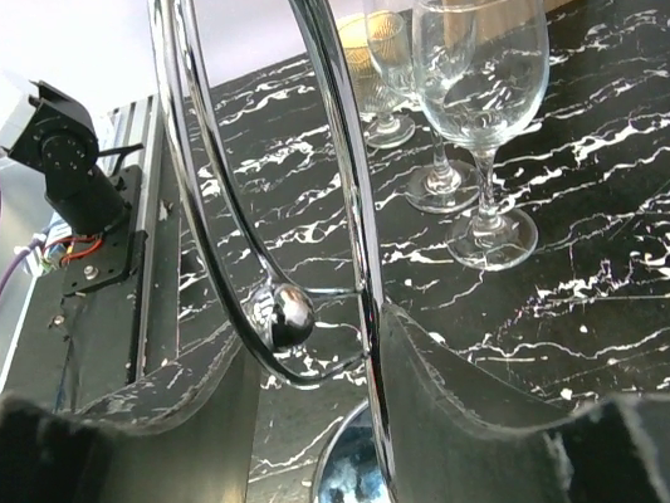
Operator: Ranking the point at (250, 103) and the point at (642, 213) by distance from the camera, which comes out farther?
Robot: the point at (250, 103)
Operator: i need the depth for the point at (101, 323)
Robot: 0.444 meters
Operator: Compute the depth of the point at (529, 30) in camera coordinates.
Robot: 0.256 meters
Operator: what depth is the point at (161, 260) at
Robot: 0.493 meters
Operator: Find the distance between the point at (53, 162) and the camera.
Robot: 0.457 meters
